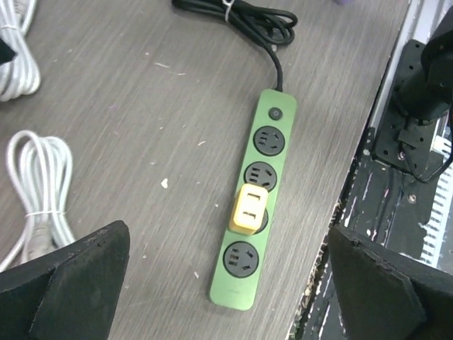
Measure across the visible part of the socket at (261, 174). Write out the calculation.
Physical size: about 3.5 cm
Opposite edges: (246, 168), (276, 180)
Apparent size = sqrt((276 - 246)^2 + (180 - 168)^2) = 32 px
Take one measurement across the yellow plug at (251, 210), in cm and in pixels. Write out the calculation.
Physical size: about 2.8 cm
Opposite edges: (234, 205), (263, 214)
Apparent size = sqrt((263 - 234)^2 + (214 - 205)^2) = 30 px
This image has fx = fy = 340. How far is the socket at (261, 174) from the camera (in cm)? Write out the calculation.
Depth = focal length * physical size / apparent size = 340 * 3.5 / 32 = 37.2 cm
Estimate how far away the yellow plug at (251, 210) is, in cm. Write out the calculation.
Depth = focal length * physical size / apparent size = 340 * 2.8 / 30 = 31.7 cm
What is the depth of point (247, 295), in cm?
32.8
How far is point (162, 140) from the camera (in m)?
0.387
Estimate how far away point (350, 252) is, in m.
0.118
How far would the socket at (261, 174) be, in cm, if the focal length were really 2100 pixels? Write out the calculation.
Depth = focal length * physical size / apparent size = 2100 * 3.5 / 32 = 229.7 cm
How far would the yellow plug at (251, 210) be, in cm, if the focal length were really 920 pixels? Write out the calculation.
Depth = focal length * physical size / apparent size = 920 * 2.8 / 30 = 85.9 cm
